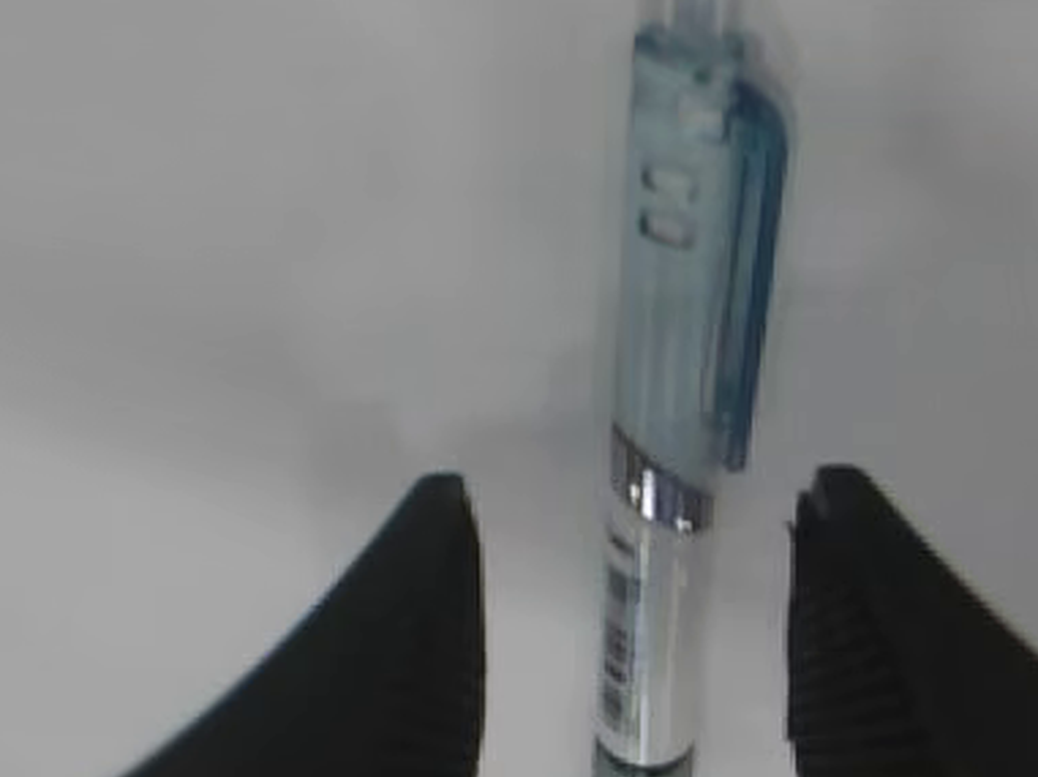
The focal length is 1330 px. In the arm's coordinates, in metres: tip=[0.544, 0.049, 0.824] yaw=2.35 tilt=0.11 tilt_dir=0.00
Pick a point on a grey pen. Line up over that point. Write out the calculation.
Grey pen: at (704, 178)
Spot straight below the gripper: (638, 383)
Gap right in the picture ≈ 0.006 m
Gap up in the picture ≈ 0.023 m
Picture right, in the arm's axes = (cos(yaw), sin(yaw)) = (cos(2.35), sin(2.35)) = (-0.703, 0.711)
Picture up, in the arm's axes = (-sin(yaw), cos(yaw)) = (-0.711, -0.703)
Move = gap right * picture right + gap up * picture up = 0.006 * (-0.703, 0.711) + 0.023 * (-0.711, -0.703) = (-0.021, -0.012) m
New position = tip + move = (0.544, 0.049) + (-0.021, -0.012) = (0.523, 0.037) m
Distance to move = sqrt((-0.021)^2 + (-0.012)^2) = 0.024 m
Lined up before moving (within 0.02 m)? 0.024 >= 0.02, so no
